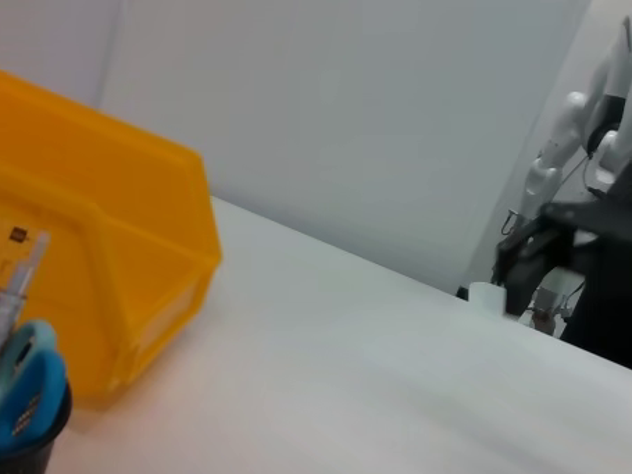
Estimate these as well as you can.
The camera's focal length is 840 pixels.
The point at x=378, y=21 closer than 20 in to the lens?
Answer:
No
The point at x=366, y=64 closer than 54 in to the lens?
Answer:
Yes
The point at x=492, y=381 closer than 40 in to the lens?
Answer:
Yes
The point at x=527, y=403 closer than 60 in to the lens?
Answer:
Yes
The point at x=235, y=466 closer than 43 in to the lens?
Answer:
Yes
The point at x=217, y=448 closer than 30 in to the lens?
Answer:
Yes
Say whether the point at x=202, y=460 is located less than 12 in from the camera that shot this.
Answer:
No
What's the as-the-crow-flies distance from the point at x=366, y=64 to the point at x=217, y=448 (inches)?
Answer:
16.8 in
